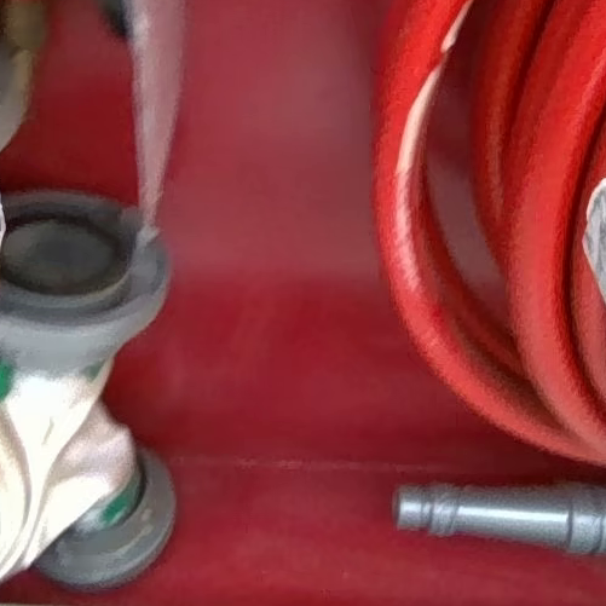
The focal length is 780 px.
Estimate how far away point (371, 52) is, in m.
0.366
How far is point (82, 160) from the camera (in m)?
0.405
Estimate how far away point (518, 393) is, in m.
0.345
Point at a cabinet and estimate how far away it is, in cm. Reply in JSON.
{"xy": [283, 99], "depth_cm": 38.5}
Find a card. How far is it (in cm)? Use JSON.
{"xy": [150, 36], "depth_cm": 21.9}
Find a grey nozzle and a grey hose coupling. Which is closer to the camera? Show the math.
Grey nozzle: pixel (547, 519), depth ≈ 48.2 cm
Grey hose coupling: pixel (70, 261), depth ≈ 37.3 cm
Depths: 37.3 < 48.2
Closer to the camera: grey hose coupling
